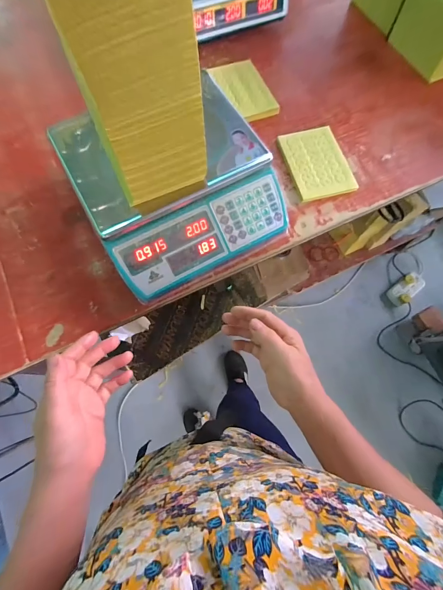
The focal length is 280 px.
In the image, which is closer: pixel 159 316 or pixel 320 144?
pixel 320 144

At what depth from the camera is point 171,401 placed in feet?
4.11

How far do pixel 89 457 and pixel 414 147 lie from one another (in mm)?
778

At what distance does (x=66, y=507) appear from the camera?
0.26 m

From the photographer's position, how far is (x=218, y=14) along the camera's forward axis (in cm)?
62.1

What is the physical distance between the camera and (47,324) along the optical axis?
0.46 meters

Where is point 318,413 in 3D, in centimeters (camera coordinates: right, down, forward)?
(11.2, 13.7, 32.5)

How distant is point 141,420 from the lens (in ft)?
3.94

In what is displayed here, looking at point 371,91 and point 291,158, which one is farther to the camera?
point 371,91

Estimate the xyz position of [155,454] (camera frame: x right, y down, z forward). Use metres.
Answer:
(-0.102, 0.245, 0.431)

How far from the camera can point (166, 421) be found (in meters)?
1.23

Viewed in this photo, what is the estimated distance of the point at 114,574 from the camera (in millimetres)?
183

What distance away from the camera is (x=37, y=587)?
232mm

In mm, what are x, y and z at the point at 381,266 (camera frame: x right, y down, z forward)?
(827, -150, 1456)

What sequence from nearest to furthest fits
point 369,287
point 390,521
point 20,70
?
point 390,521
point 20,70
point 369,287

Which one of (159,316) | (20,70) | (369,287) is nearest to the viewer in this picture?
(20,70)

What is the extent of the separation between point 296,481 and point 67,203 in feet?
1.90

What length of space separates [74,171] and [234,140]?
0.27 m

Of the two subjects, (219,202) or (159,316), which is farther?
(159,316)

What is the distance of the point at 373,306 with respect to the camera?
1402 mm

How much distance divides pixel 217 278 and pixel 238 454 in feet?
0.91

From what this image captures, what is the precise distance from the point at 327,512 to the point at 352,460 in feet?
0.46

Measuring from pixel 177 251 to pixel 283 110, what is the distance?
16.61 inches
